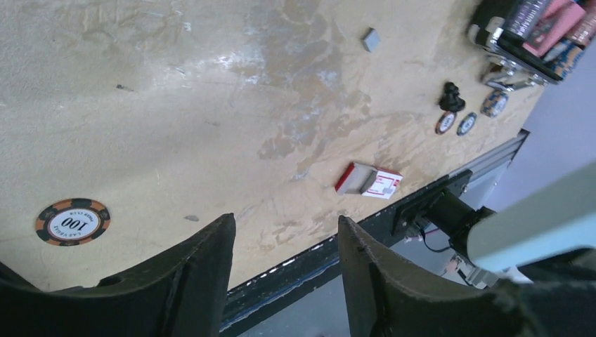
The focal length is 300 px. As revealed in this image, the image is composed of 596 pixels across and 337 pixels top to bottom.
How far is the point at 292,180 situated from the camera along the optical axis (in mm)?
306

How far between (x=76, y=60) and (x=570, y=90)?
751 millimetres

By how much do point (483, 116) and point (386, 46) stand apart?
302mm

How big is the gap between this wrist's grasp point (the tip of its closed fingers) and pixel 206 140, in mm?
108

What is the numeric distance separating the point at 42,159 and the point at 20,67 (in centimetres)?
5.2

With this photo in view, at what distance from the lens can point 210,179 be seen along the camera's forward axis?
0.246 m

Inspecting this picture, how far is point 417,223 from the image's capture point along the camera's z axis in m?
0.537

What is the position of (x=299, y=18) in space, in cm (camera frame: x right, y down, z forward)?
(-0.3, -10.6, 20.8)

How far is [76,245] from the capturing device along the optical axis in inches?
8.26

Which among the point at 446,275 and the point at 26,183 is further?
the point at 446,275

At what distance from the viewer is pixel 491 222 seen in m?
0.186

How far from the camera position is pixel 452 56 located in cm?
33.8

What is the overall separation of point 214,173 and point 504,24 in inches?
12.17

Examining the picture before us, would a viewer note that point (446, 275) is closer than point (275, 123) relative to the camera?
No

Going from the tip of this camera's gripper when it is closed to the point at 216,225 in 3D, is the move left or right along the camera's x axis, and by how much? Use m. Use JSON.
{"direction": "left", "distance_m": 0.027}

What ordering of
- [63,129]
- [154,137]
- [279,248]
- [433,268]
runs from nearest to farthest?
1. [63,129]
2. [154,137]
3. [279,248]
4. [433,268]

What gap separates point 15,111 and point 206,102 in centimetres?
9.8

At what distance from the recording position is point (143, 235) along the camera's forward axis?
0.789ft

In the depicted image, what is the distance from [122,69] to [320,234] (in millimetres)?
305

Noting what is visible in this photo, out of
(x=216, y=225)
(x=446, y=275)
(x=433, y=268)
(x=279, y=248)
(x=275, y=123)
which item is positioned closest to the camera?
(x=216, y=225)

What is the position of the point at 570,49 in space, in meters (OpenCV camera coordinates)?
(0.388, -0.177, 0.434)

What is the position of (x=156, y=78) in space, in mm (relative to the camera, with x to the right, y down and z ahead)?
(-87, -55, 179)

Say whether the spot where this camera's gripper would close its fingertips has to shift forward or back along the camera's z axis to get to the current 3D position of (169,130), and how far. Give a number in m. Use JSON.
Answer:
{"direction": "forward", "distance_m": 0.054}

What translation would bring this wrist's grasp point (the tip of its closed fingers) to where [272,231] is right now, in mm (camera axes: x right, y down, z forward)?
(-26, 43, 190)

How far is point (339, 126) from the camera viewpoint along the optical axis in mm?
297

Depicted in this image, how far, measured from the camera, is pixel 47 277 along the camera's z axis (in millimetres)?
214

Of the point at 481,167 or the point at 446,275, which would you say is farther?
the point at 446,275
